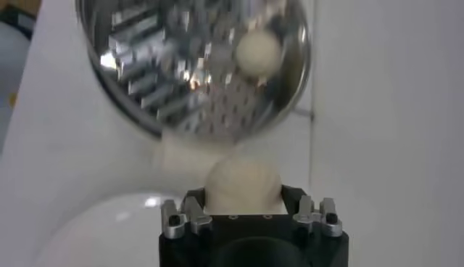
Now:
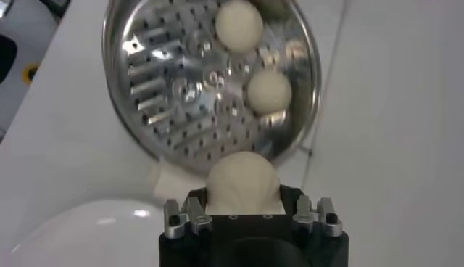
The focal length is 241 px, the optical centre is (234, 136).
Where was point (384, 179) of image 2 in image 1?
[389, 123]
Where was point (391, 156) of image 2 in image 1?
[391, 99]
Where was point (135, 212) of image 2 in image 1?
[145, 202]
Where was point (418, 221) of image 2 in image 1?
[431, 154]
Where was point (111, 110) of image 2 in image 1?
[103, 107]
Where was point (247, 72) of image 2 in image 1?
[233, 39]
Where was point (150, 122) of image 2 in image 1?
[144, 103]
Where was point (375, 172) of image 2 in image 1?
[379, 119]
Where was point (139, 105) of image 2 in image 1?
[129, 88]
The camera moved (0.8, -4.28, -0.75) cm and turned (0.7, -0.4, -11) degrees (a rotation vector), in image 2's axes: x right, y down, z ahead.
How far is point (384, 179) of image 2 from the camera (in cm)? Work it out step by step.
In image 1: (389, 123)
Lens distortion: small
Corrected for the turn = (389, 123) rotated by (-0.7, 0.4, 11) degrees = (391, 156)
Disparity in y = 156 - 179 = -23 px
Pixels from centre = 156 - 136 = 20 px
Depth = (focal length · move down - pixels from centre · move ahead) / disparity = (241 · (-4.28) - 20 · (-0.75)) / (-23) = (-1031.48 - (-15)) / (-23) = -1016.48 / (-23) = 44.2 cm
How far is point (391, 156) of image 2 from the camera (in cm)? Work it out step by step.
In image 1: (391, 99)
Lens distortion: small
Corrected for the turn = (391, 99) rotated by (-0.7, 0.4, 11) degrees = (397, 133)
Disparity in y = 133 - 156 = -23 px
Pixels from centre = 133 - 136 = -3 px
Depth = (focal length · move down - pixels from centre · move ahead) / disparity = (241 · (-4.28) - (-3) · (-0.75)) / (-23) = (-1031.48 - 2.25) / (-23) = -1033.73 / (-23) = 44.9 cm
